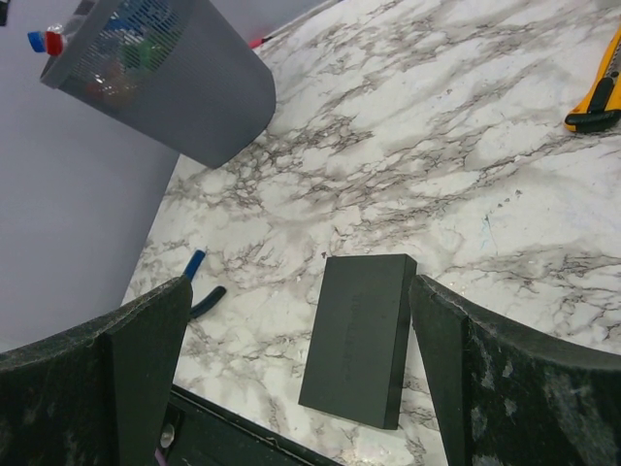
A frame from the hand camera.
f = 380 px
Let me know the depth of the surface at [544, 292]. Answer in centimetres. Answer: The depth is 30.2 centimetres.
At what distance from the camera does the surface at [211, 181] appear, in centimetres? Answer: Approximately 73.7 centimetres.
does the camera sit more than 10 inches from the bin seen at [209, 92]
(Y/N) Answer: Y.
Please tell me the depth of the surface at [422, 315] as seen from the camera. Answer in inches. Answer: It's roughly 5.1 inches from the lens.
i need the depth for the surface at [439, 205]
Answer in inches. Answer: I'd estimate 15.6 inches.
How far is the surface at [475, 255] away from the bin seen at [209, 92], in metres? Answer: Close to 0.472 metres.
